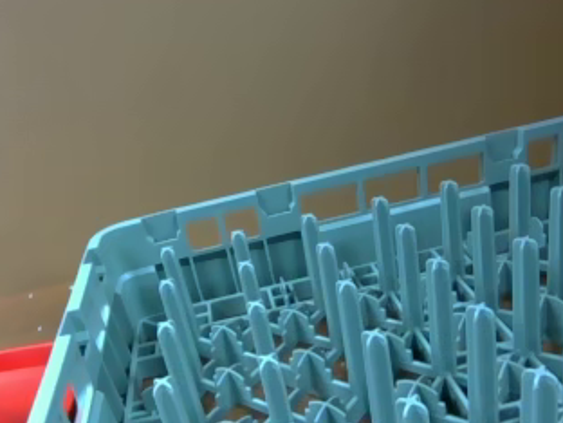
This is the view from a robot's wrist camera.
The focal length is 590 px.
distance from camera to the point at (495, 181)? Estimated at 49.4 centimeters.
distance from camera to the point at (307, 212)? Estimated at 51.1 centimeters.
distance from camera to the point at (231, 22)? Estimated at 55.5 centimeters.
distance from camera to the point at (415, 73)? Estimated at 59.2 centimeters.
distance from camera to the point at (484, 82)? Estimated at 60.4 centimeters.
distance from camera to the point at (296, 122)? Estimated at 59.4 centimeters.
